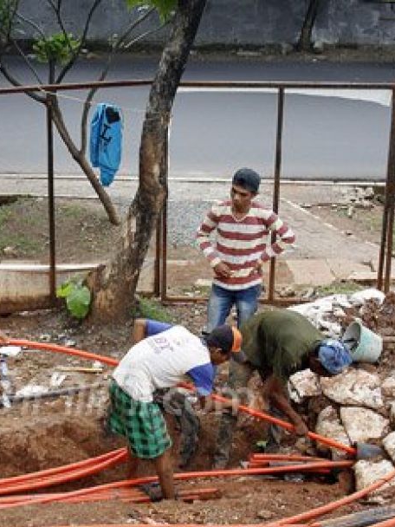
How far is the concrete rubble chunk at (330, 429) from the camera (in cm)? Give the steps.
Edge pixels: (323, 409), (343, 456)
Actual span: about 38.0 cm
Span in pixels = sqrt((343 - 323)^2 + (456 - 409)^2) = 51 px
Focal length: about 1030 px
Distance from the camera = focal length * actual span / span in pixels = 1030 * 38.0 / 51 = 767.5 cm
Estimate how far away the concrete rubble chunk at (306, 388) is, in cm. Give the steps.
Edge pixels: (288, 392), (319, 379)
Actual span: about 26.2 cm
Span in pixels = sqrt((319 - 288)^2 + (392 - 379)^2) = 34 px
Distance from the camera = focal length * actual span / span in pixels = 1030 * 26.2 / 34 = 793.7 cm
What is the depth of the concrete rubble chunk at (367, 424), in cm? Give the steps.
Edge pixels: (341, 423), (389, 423)
Actual span: about 34.8 cm
Span in pixels = 389 - 341 = 48 px
Distance from the camera = focal length * actual span / span in pixels = 1030 * 34.8 / 48 = 746.8 cm
